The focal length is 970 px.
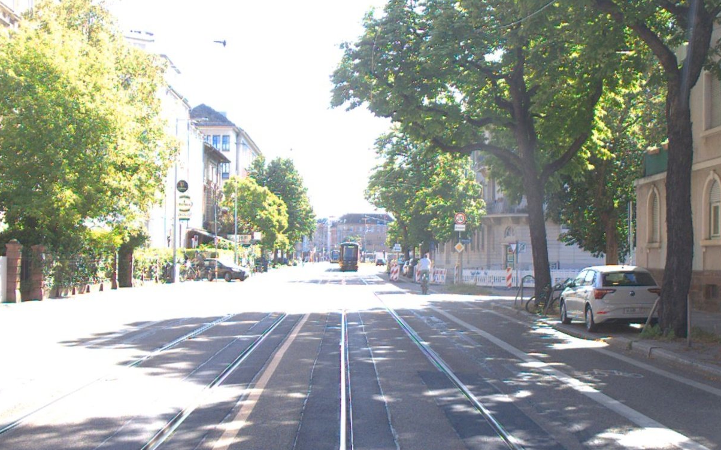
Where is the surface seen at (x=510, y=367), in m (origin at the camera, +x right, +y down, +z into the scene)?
(2.20, 1.99, 14.17)

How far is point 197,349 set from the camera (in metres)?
15.9

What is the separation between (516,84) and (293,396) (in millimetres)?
20834

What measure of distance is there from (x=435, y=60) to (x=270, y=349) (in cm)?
1311

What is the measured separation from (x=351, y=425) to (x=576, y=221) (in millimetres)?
37958

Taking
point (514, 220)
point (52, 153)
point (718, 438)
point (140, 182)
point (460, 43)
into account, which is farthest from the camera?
point (514, 220)

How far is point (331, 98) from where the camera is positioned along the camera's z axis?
32.1 meters

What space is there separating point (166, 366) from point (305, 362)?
2.07 metres

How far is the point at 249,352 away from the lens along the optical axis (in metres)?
16.2

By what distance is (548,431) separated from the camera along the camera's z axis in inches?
349

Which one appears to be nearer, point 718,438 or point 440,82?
point 718,438

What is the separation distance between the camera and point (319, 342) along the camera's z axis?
17688mm

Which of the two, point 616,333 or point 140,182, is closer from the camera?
point 616,333

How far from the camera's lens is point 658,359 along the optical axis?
16151 millimetres

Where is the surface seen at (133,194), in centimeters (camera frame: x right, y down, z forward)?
(-874, -111, 3725)

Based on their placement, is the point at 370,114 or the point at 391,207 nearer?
the point at 370,114

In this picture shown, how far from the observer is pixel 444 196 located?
52.6 m

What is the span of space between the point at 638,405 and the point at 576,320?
15336 millimetres

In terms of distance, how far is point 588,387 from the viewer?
12000 millimetres

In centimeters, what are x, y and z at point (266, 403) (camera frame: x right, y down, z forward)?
(-99, 178, 1011)

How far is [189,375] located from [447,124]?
796 inches

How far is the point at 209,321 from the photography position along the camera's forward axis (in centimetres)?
2330

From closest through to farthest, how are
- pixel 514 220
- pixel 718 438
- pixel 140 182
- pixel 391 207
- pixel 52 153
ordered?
pixel 718 438 < pixel 52 153 < pixel 140 182 < pixel 514 220 < pixel 391 207
